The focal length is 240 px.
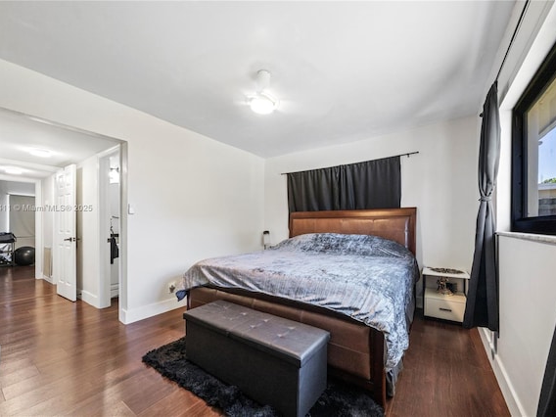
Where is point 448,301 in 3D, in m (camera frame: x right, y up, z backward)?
(1.90, -1.04, -2.69)

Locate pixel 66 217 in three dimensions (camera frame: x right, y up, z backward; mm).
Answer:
(-3382, -147, -3893)

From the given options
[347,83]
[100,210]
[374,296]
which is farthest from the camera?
[100,210]

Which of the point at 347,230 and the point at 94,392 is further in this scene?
the point at 347,230

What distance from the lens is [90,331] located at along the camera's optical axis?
2.56 m

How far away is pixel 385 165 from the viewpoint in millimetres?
3578

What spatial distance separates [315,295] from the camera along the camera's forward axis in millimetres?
1759

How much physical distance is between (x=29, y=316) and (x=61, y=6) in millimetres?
3407

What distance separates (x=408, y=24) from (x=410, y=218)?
7.73 ft

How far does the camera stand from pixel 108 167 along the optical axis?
360 cm

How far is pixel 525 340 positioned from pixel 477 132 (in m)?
2.59

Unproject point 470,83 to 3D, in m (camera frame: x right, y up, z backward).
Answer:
(1.83, 1.19, -2.29)

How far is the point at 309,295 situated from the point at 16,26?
2.74m

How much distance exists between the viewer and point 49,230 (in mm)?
4815

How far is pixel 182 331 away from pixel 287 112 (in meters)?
2.72

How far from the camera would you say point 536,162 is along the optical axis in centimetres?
166

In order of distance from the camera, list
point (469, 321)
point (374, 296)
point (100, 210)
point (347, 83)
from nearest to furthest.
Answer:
point (374, 296) → point (469, 321) → point (347, 83) → point (100, 210)

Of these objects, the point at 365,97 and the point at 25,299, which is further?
the point at 25,299

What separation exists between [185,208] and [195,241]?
50 cm

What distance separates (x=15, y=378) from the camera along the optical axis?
1.78 meters

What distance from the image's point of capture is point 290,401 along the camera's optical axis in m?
1.36

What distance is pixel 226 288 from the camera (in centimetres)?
233
